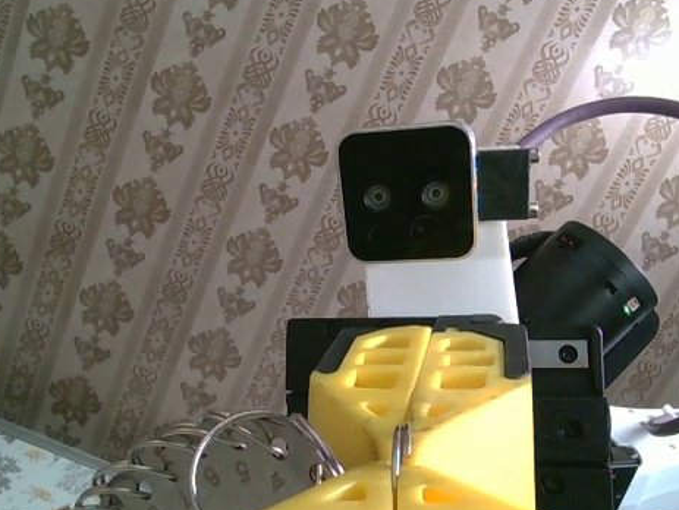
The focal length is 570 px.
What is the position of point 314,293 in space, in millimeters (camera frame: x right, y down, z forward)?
(-29, 47, 685)

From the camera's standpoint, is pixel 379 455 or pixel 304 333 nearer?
pixel 379 455

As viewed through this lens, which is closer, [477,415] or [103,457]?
[477,415]

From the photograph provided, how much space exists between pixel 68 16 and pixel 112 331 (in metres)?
0.358

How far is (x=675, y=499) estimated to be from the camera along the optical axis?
0.321m

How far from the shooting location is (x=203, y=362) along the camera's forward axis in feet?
2.351

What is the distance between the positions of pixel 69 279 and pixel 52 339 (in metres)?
0.084

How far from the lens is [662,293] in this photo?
65.0cm

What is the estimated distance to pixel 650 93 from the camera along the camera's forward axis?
606mm

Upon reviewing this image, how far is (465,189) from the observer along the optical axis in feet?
0.582

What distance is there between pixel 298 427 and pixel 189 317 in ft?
2.010

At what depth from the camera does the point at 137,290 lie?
2.312 ft

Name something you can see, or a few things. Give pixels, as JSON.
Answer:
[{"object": "keyring", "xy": [399, 447]}]

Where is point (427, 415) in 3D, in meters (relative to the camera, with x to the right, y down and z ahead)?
(0.017, 0.030, 0.105)

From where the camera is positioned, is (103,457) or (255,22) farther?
(103,457)

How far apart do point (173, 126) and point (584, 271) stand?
53.2 centimetres

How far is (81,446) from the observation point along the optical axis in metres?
0.758

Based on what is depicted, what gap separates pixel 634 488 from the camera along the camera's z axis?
297 millimetres
